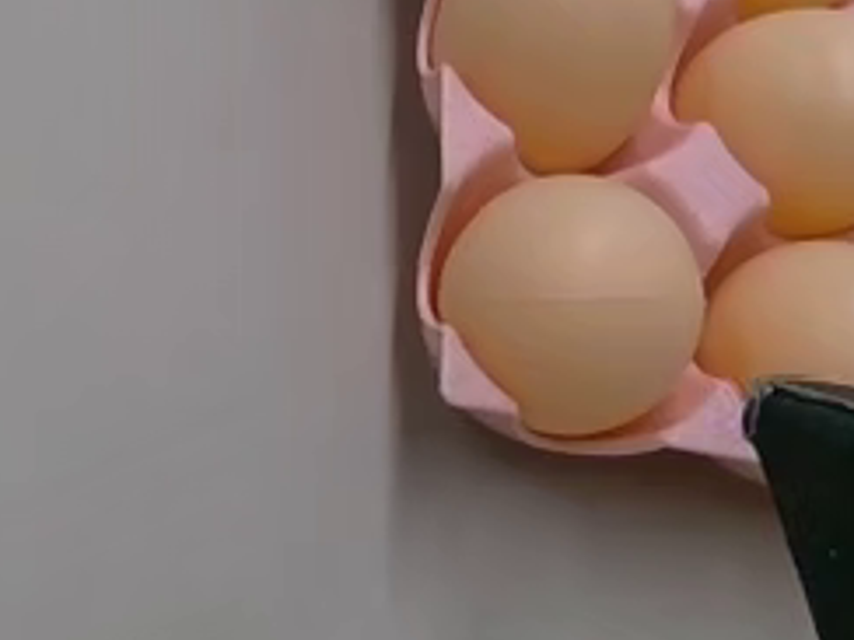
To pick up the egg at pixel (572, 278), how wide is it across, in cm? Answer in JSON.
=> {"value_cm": 3}
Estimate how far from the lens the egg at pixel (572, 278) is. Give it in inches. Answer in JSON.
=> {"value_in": 8}
